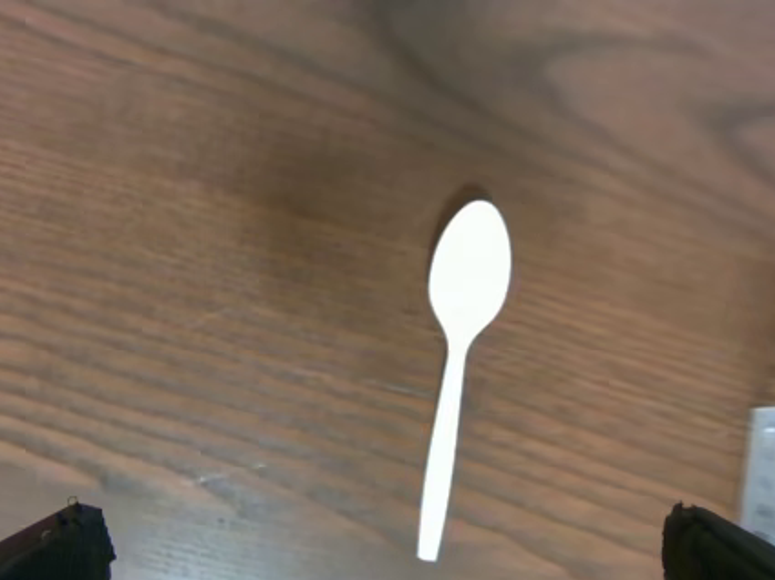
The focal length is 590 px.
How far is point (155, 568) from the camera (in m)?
0.26
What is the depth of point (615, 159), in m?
0.31
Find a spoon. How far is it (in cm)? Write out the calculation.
Position in the image: (471, 258)
Edge pixels: (429, 561), (480, 202)
Size in pixels = √((480 − 429)² + (561 − 202)²) = 363 px
Actual size ≈ 17.5 cm
Depth = focal length × actual size / size in pixels = 590 × 17.5 / 363 = 28.4 cm
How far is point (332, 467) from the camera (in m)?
0.28
